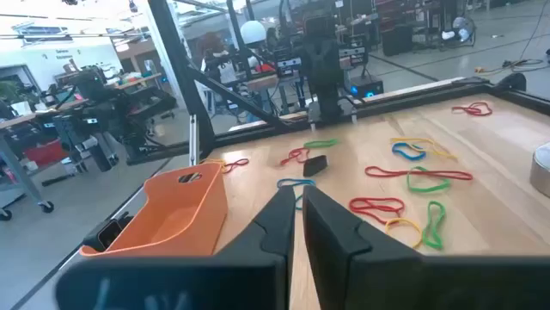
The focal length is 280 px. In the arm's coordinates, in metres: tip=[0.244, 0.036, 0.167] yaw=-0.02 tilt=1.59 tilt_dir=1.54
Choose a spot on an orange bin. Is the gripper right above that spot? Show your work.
Orange bin: at (165, 219)
Spot straight below the gripper: below the picture
Offset right in the picture ≈ -0.237 m
Offset up in the picture ≈ 0.316 m
Picture right, in the arm's axes = (cos(yaw), sin(yaw)) = (cos(-0.02), sin(-0.02)) = (1.000, -0.020)
Picture up, in the arm's axes = (-sin(yaw), cos(yaw)) = (0.020, 1.000)
Move = offset right × picture right + offset up × picture up = -0.237 × (1.000, -0.020) + 0.316 × (0.020, 1.000) = (-0.231, 0.321) m
New position = tip + move = (0.244, 0.036) + (-0.231, 0.321) = (0.013, 0.357) m
Length of the move = √((-0.231)² + 0.321²) = 0.395 m
Lined up (within 0.02 m)? 0.395 ≥ 0.02, so no
